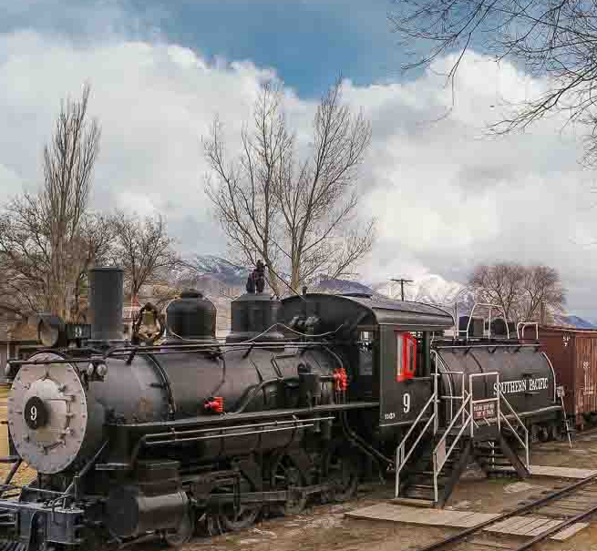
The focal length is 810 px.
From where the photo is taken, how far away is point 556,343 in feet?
69.0

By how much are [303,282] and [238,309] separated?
13.1 m

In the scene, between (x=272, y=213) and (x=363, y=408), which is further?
(x=272, y=213)

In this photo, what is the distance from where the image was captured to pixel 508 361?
17.1 m

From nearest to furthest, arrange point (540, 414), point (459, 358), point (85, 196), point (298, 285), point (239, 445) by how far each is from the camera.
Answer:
point (239, 445) < point (459, 358) < point (540, 414) < point (298, 285) < point (85, 196)

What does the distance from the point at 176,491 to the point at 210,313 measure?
8.44 ft

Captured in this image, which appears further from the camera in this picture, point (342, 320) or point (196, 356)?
point (342, 320)

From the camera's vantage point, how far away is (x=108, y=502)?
8899mm

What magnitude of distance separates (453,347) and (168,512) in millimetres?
7641

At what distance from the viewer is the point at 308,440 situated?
39.5ft

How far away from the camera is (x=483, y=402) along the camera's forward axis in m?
13.7

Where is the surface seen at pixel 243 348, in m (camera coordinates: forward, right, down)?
(11.34, -0.75, 1.01)

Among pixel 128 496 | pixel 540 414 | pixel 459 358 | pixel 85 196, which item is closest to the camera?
pixel 128 496

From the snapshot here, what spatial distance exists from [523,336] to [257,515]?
40.2 feet

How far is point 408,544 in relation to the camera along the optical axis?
10085mm

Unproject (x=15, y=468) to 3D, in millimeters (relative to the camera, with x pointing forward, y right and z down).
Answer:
(9996, -3387, 2314)

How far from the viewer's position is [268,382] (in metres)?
11.3

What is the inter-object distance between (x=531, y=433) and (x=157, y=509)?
11.6 m

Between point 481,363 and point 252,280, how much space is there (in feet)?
16.7

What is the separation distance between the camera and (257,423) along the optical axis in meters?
10.8

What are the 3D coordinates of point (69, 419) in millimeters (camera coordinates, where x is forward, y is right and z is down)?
(9208, -2539, 1597)

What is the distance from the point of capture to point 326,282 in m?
27.2

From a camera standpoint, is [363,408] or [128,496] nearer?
[128,496]
